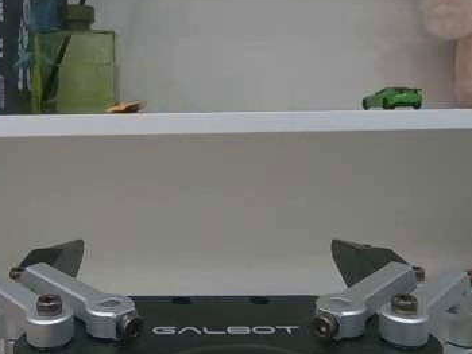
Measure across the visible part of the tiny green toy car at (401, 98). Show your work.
Actual span ≈ 6.7 cm
Edge pixels: (364, 98), (422, 98)
Span in pixels = 422 - 364 = 58 px
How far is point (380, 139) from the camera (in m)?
0.733
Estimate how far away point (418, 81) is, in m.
0.737
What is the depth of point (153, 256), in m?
0.708
